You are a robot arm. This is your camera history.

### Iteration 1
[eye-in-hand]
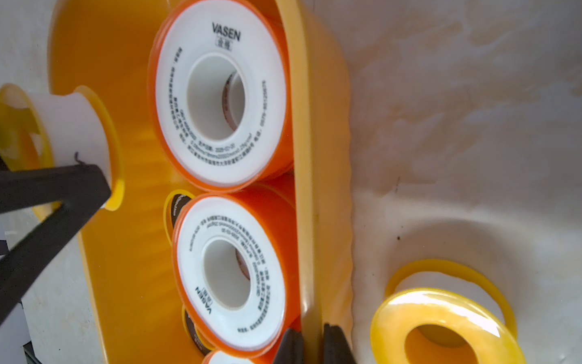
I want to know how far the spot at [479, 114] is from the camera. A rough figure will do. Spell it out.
four inches
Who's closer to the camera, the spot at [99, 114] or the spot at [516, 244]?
the spot at [516, 244]
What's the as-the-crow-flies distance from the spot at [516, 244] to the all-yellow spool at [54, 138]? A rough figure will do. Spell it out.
eight inches

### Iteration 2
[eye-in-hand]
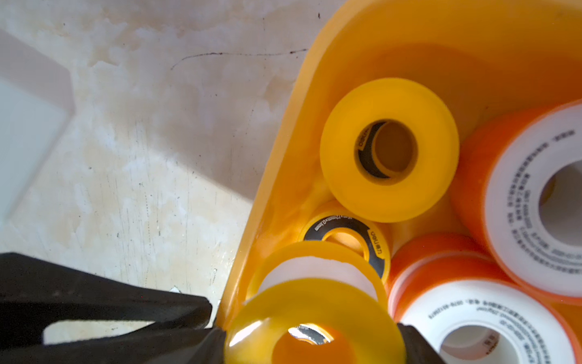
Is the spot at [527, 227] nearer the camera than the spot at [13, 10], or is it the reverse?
the spot at [527, 227]
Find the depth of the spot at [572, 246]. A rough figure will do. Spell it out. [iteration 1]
four inches
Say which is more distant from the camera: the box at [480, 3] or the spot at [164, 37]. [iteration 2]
the spot at [164, 37]
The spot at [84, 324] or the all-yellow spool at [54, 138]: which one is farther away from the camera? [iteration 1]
the spot at [84, 324]
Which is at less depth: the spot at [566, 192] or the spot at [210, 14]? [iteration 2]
the spot at [566, 192]
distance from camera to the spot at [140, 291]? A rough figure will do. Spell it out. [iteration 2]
five inches
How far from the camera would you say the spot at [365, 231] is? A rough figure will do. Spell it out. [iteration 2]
six inches
